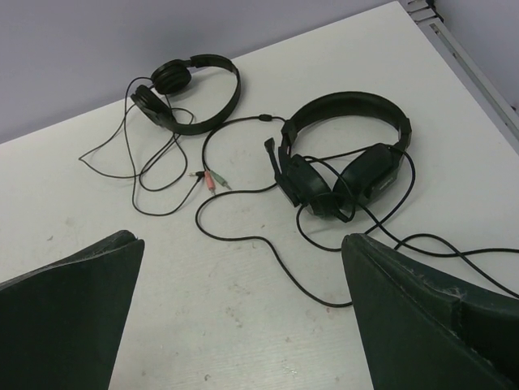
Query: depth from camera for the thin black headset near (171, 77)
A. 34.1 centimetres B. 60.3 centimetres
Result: B
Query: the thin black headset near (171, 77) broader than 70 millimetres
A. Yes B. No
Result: A
